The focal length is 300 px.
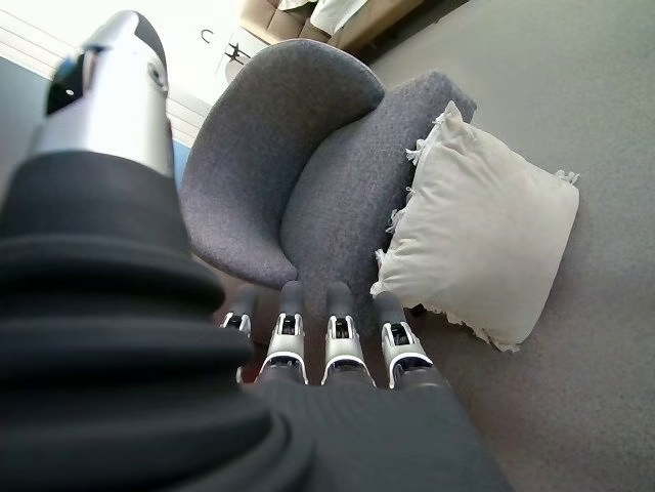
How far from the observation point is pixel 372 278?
62.8 cm

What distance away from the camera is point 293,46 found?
0.839m

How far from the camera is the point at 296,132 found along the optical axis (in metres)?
0.980

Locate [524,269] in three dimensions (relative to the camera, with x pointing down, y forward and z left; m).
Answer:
(0.034, 0.542, -0.400)

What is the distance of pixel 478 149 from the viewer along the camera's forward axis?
1.724 ft

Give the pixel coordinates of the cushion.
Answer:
(481, 238)

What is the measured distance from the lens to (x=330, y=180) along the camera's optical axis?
0.792 meters

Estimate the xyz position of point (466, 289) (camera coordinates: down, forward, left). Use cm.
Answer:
(7.2, 55.0, -29.9)

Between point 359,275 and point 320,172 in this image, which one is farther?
point 320,172

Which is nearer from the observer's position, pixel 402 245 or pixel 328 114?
pixel 402 245

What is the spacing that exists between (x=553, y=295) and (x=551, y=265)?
161 millimetres

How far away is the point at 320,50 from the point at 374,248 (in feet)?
1.857

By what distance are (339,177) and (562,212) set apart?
17.52 inches

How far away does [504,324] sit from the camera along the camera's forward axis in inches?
23.87

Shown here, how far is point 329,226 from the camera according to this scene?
706mm

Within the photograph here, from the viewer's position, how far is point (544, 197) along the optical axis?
21.17 inches

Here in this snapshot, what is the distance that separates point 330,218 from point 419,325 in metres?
0.504

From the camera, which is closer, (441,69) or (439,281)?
(439,281)
